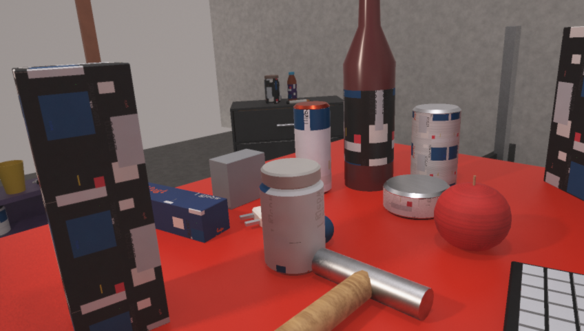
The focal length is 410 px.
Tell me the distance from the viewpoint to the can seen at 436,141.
57.1 cm.

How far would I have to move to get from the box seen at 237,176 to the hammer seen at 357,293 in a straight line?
28.4 cm.

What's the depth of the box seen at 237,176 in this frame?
57.5 cm.

